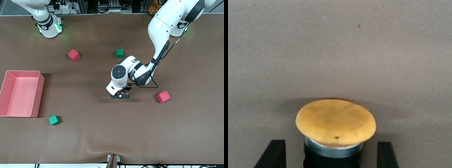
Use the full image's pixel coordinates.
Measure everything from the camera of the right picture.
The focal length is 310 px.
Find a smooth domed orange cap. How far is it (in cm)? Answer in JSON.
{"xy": [336, 122], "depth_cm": 14.7}
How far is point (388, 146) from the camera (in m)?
0.155
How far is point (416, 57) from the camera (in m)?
0.160
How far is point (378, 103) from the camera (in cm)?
16.6
